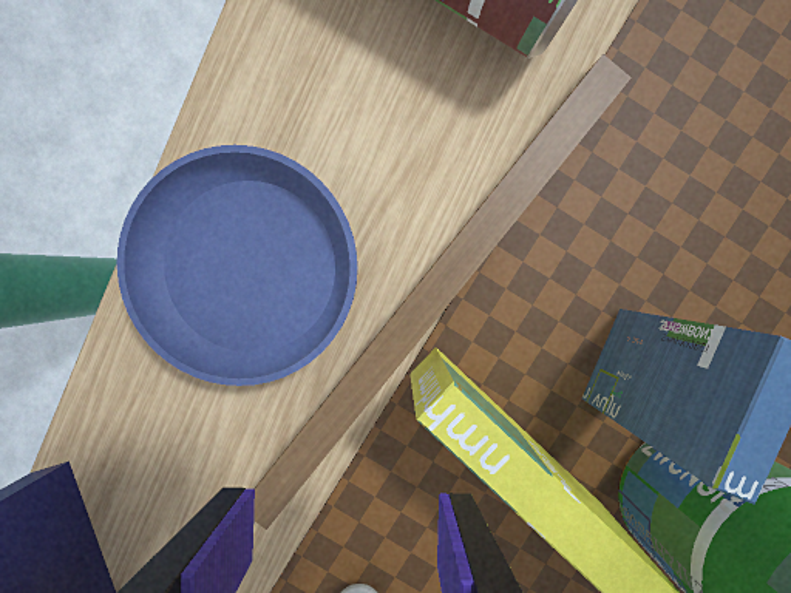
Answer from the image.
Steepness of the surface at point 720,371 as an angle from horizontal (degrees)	90°
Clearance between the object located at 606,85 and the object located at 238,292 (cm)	1.5 cm
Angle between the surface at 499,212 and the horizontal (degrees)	0°
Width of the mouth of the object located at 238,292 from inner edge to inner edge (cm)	10.1 cm
